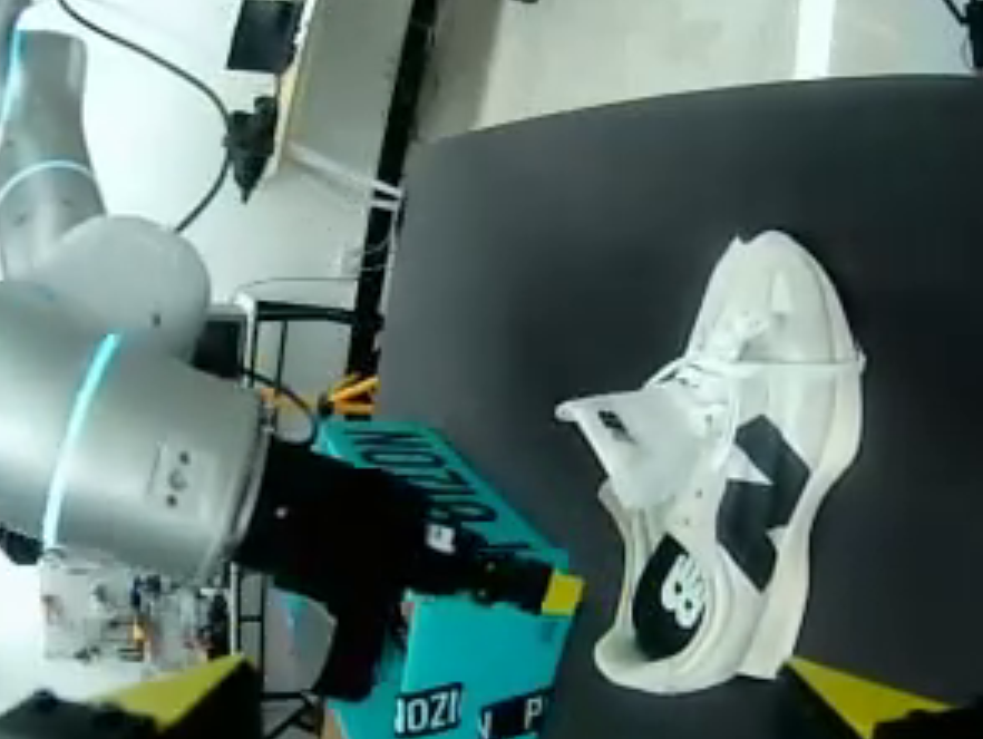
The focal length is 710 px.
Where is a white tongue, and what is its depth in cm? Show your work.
Location: (646, 439)
Edge pixels: (612, 395), (681, 486)
Span in pixels = √((681 − 612)² + (486 − 395)²) = 114 px
True span ≈ 6.0 cm
Distance = focal length × true span / span in pixels = 710 × 6.0 / 114 = 37.4 cm
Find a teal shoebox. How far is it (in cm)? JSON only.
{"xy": [446, 727], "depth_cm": 60.3}
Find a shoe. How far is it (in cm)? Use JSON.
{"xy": [723, 459], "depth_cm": 37.0}
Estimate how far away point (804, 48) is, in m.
1.25
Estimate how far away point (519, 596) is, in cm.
35.4
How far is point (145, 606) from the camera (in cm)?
323.1
